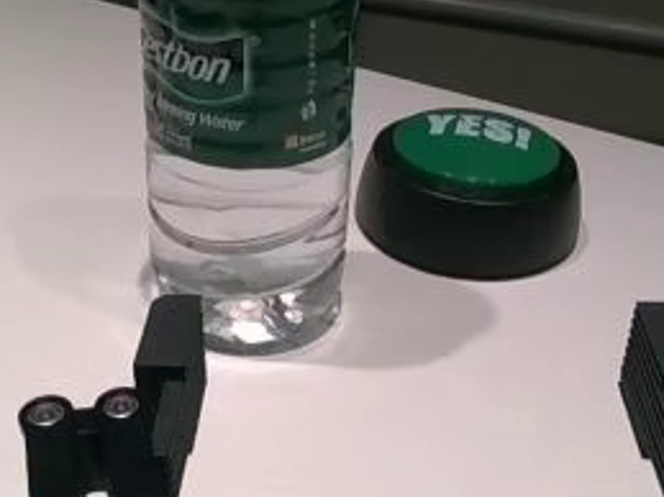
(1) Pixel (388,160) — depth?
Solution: It's about 13.8 inches away.
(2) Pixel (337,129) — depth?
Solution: It's about 10.8 inches away.
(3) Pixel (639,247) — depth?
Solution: It's about 14.3 inches away.
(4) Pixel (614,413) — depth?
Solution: It's about 11.1 inches away.
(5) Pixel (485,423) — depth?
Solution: It's about 10.9 inches away.
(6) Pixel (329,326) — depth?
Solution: It's about 12.3 inches away.
